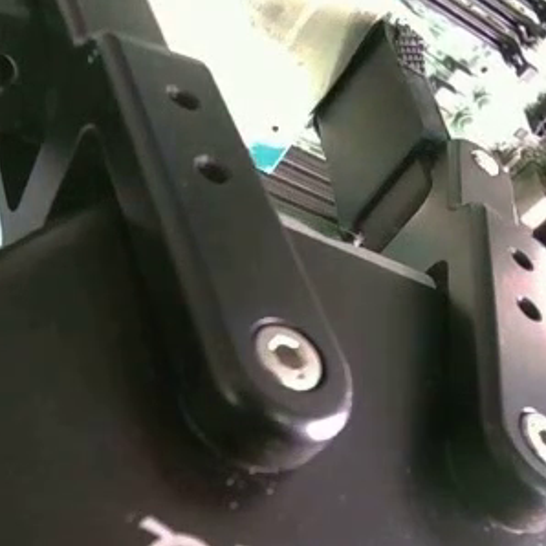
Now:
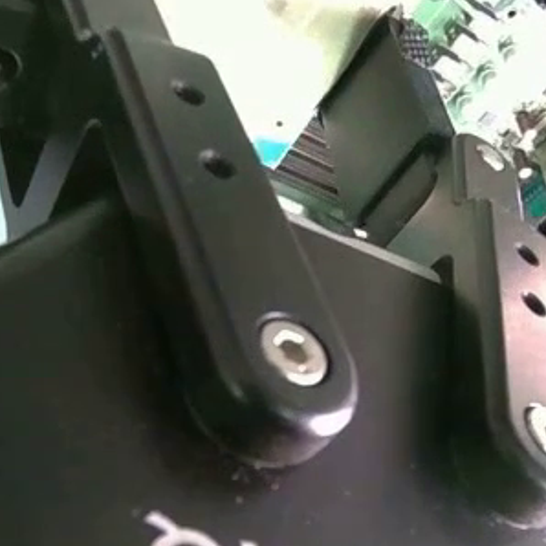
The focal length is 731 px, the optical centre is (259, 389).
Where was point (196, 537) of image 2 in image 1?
moved
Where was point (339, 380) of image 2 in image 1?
moved
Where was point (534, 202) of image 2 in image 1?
hidden
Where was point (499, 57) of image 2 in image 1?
[474, 106]
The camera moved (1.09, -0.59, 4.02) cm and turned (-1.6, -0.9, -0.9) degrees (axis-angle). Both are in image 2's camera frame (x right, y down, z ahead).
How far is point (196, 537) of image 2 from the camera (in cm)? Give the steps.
Same point in image 1: it moved, so can't triangulate
Estimated depth ≈ 6.6 cm
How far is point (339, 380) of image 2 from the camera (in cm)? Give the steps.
Same point in image 1: it moved, so can't triangulate
Estimated depth ≈ 7.7 cm
